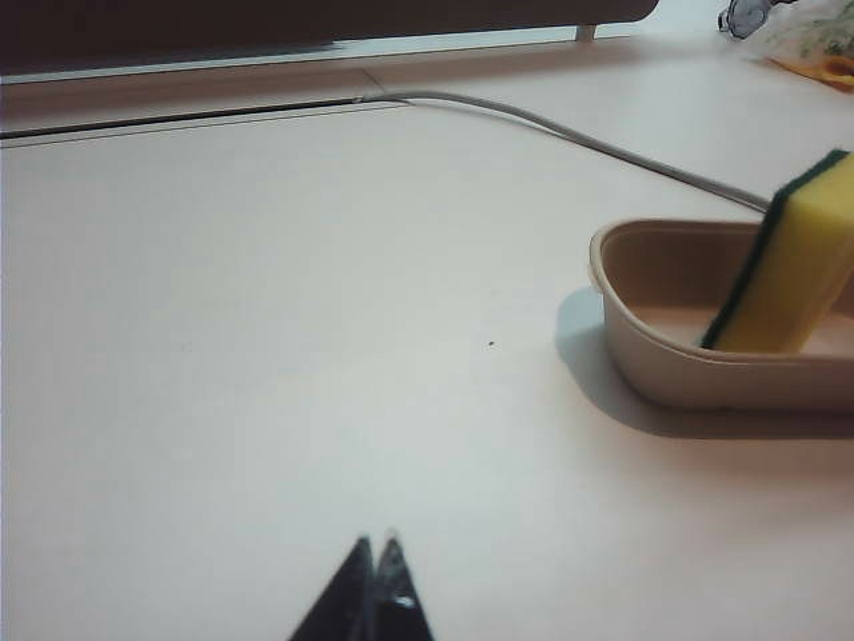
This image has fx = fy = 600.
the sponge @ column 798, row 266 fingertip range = 0.208 meters
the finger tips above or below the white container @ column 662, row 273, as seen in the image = below
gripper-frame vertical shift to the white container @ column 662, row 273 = down by 0.056 meters
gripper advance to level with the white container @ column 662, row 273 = 0.236 meters
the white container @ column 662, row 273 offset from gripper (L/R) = right by 0.128 meters
